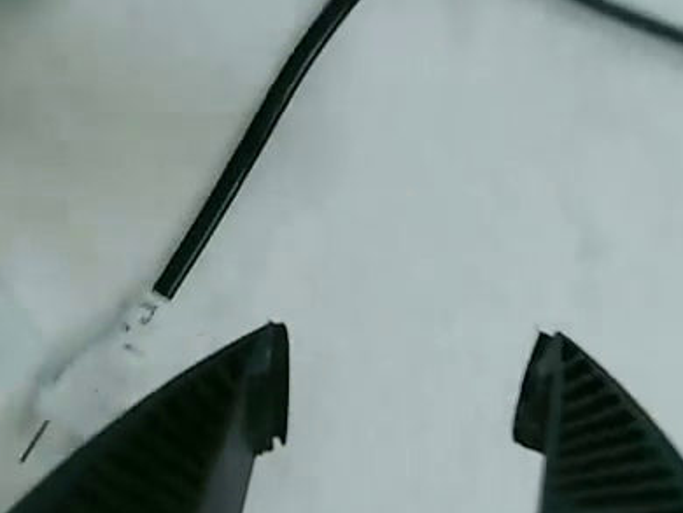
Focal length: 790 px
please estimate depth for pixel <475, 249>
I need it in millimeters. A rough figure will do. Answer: approximately 192 mm
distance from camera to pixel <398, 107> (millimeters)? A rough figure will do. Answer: approximately 183 mm
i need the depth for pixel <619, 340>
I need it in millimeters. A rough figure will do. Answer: approximately 199 mm
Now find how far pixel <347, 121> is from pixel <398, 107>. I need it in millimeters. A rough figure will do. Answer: approximately 12 mm
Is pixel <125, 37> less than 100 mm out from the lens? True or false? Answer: false
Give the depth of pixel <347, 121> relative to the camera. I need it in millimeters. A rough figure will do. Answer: approximately 183 mm
